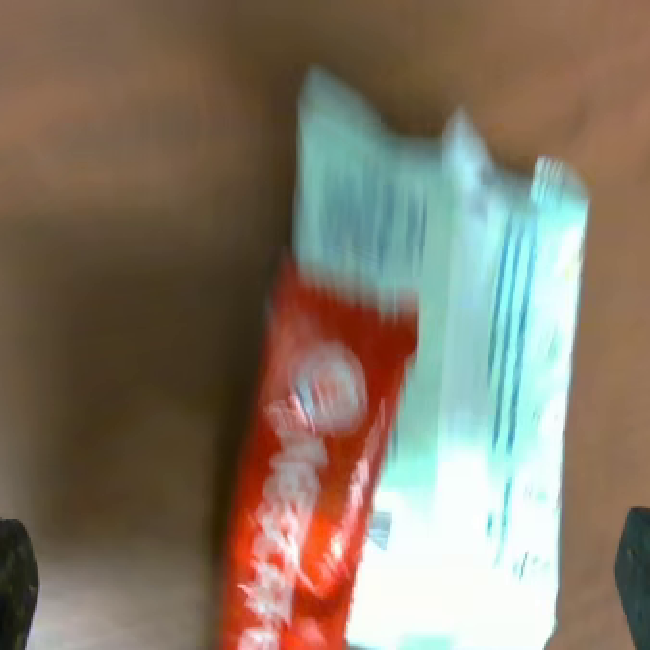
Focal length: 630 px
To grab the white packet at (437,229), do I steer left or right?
The white packet at (437,229)? right.
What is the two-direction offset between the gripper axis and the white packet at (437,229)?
You'd move 2.9 centimetres right and 3.4 centimetres up.
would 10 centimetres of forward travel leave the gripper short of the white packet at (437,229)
No.
